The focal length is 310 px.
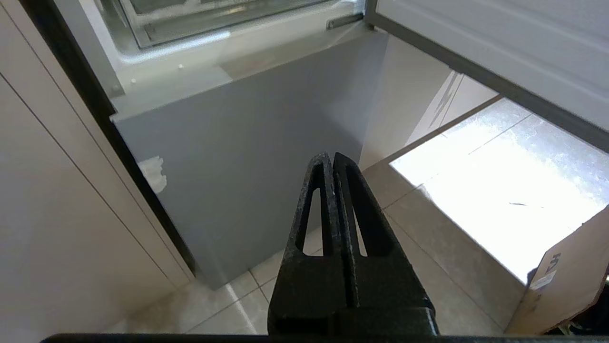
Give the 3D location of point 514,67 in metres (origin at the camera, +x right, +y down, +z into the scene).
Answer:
(0.328, -0.160, 0.475)

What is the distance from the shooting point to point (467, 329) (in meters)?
1.000

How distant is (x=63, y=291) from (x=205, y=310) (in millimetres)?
403

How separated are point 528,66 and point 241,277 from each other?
3.288ft

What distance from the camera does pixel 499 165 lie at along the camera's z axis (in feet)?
4.881

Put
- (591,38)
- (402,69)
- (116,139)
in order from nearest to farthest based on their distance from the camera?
(591,38) < (116,139) < (402,69)

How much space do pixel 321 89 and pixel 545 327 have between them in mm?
873

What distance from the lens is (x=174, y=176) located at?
61.5 cm

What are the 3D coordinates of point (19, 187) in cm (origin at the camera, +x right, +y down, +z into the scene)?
(-50.4, 3.2, 53.8)

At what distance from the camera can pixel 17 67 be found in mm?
433

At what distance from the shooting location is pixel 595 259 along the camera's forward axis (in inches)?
33.77

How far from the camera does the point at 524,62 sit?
1.512 feet

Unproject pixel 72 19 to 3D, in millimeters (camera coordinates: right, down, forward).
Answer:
(-317, -205, 417)

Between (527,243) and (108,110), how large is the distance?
1.483 meters

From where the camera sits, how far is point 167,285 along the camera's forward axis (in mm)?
1030

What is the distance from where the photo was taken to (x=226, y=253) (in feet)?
3.060

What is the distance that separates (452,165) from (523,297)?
2.044 feet

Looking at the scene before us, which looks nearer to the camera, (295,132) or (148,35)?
(148,35)

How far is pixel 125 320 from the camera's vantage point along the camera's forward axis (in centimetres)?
100.1

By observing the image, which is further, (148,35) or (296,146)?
(296,146)

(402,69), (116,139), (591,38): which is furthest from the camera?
(402,69)

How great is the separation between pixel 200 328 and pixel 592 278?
3.727 ft

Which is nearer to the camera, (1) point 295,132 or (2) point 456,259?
(1) point 295,132
